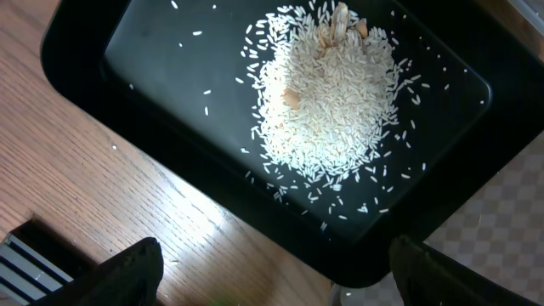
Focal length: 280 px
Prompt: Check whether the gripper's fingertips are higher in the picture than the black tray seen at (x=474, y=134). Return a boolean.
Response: false

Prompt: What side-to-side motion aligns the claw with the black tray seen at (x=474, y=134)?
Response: 14.7 cm to the right

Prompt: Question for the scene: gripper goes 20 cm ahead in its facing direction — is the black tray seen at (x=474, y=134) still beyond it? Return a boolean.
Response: false

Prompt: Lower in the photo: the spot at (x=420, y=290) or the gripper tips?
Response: the spot at (x=420, y=290)

